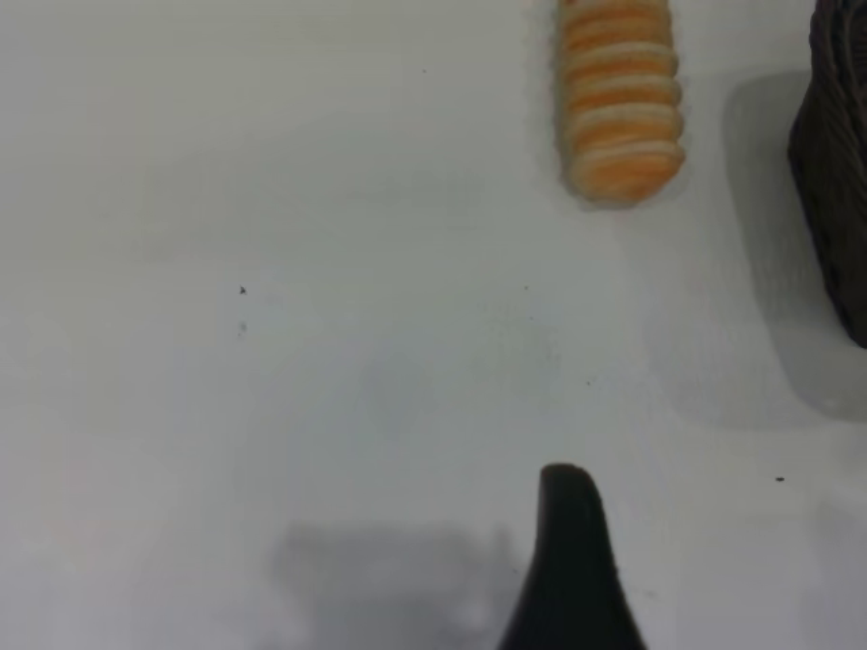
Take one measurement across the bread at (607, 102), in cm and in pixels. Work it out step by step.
Actual span ~ 6.5 cm
Opposite edges: (557, 102), (680, 102)
Span in the image = 680 - 557 = 123 px
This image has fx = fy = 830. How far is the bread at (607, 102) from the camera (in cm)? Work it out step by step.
Distance = focal length * actual span / span in the image = 830 * 6.5 / 123 = 43.9 cm
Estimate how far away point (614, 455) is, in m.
0.429
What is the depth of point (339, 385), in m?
0.436
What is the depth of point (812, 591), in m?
0.415
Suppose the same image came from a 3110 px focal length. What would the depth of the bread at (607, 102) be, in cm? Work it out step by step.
Distance = focal length * actual span / span in the image = 3110 * 6.5 / 123 = 164.3 cm
